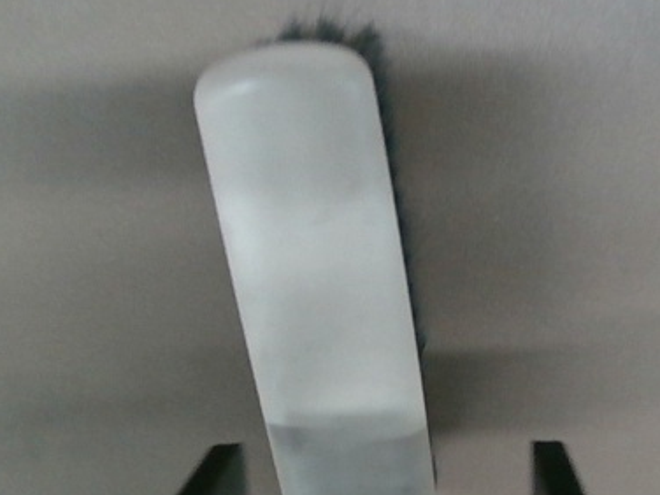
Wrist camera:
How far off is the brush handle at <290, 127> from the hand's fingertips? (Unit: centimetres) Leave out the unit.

8.4

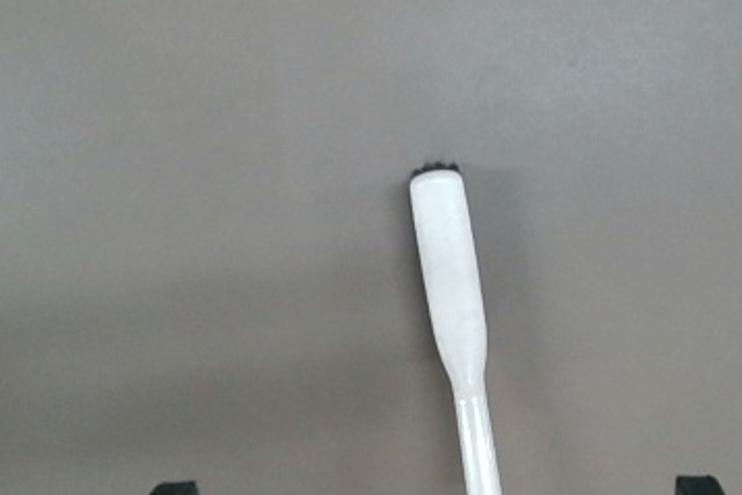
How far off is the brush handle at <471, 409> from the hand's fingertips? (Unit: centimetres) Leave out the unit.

43.2

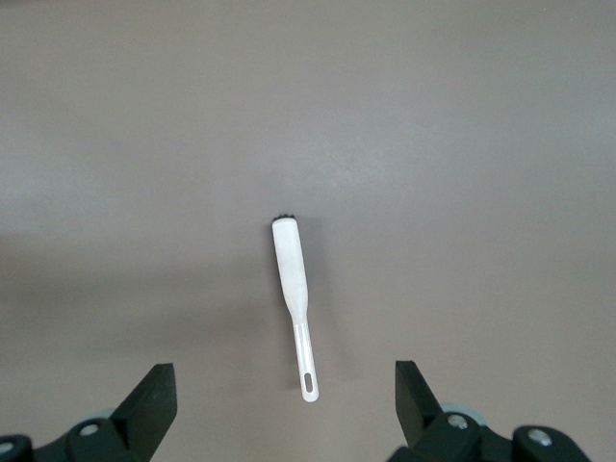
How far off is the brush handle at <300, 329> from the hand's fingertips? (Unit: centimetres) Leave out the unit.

43.2

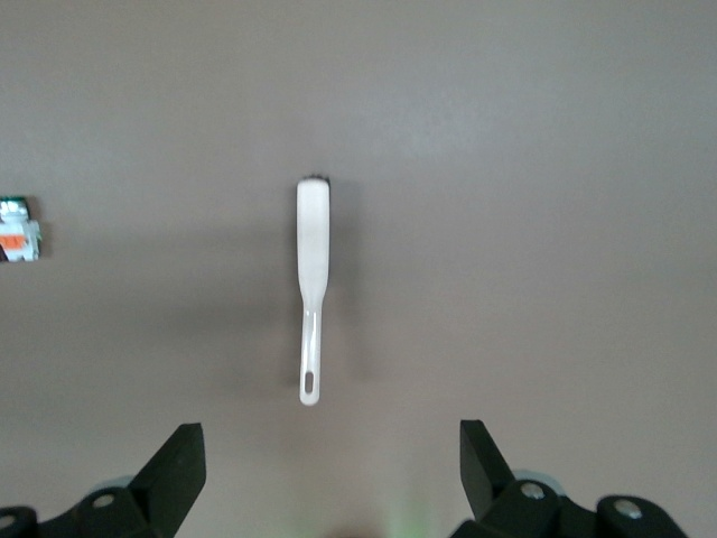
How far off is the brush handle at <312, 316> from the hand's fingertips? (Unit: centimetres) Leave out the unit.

40.2

